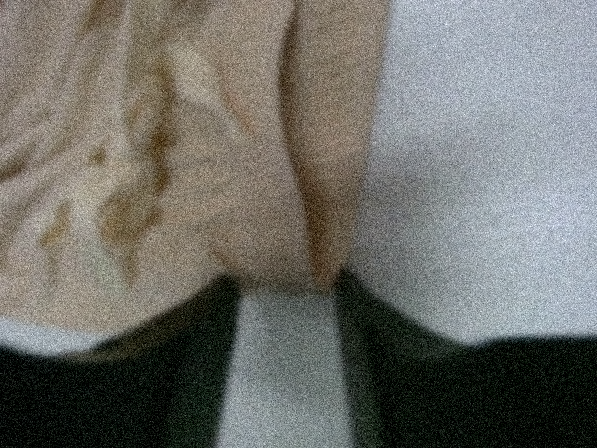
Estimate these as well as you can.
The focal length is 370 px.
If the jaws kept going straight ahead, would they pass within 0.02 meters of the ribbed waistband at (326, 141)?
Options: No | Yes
No
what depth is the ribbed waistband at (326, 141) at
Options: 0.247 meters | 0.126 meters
0.126 meters
